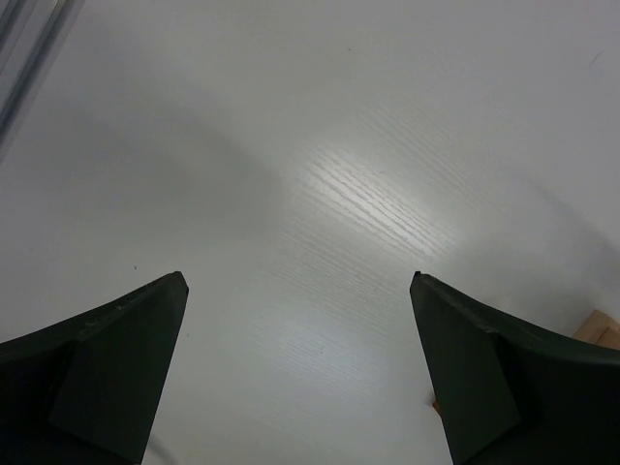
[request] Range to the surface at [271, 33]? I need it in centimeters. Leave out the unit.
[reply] 26.6
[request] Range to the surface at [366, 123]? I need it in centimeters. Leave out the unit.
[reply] 29.4
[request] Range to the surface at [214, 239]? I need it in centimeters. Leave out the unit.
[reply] 29.6
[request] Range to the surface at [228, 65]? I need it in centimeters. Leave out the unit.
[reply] 26.6
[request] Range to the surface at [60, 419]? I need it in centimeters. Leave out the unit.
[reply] 7.4
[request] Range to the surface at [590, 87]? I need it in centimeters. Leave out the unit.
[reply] 32.1
